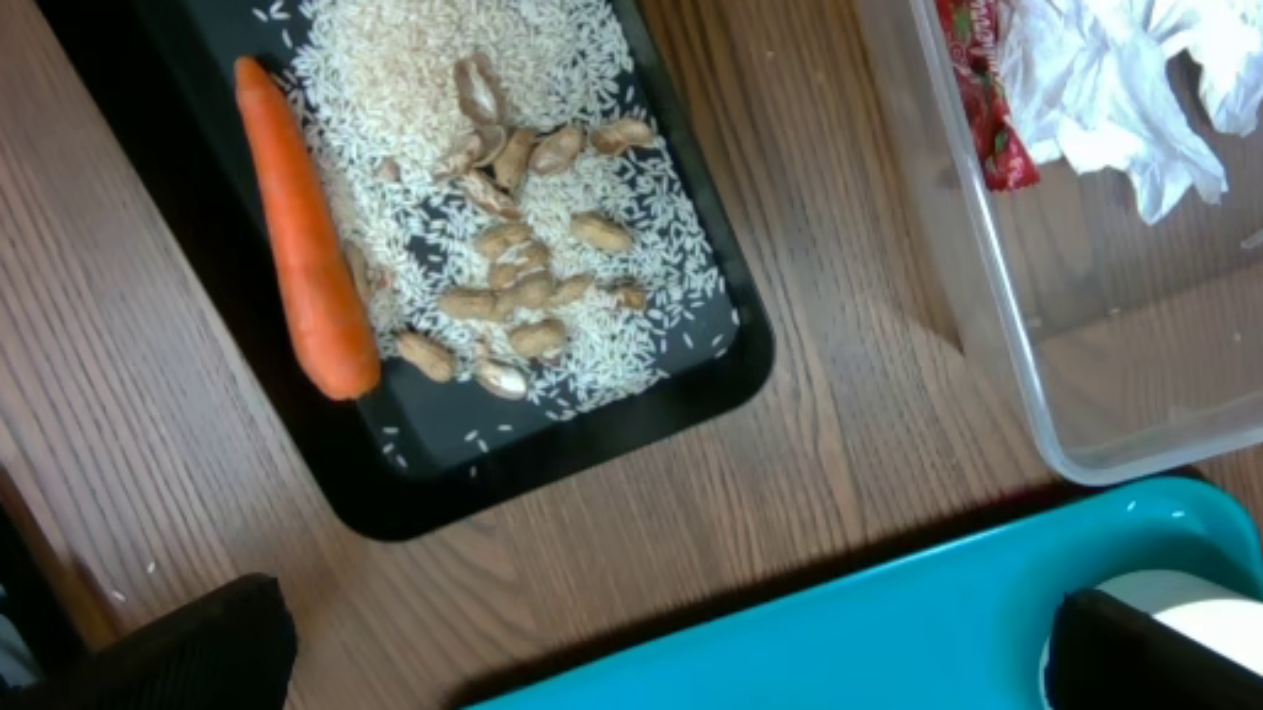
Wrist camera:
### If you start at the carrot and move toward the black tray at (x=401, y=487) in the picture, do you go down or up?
down

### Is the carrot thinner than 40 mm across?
yes

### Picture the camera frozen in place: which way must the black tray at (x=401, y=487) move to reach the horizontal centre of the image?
right

